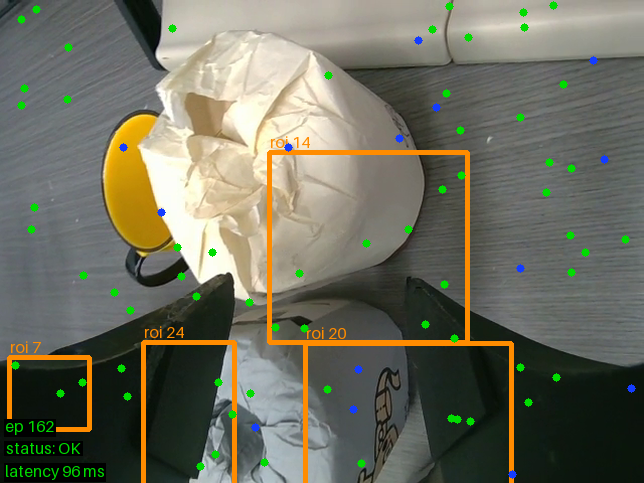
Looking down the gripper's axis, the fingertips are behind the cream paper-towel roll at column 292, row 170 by 37 mm.
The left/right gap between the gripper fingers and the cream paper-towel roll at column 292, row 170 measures 9 mm to the left.
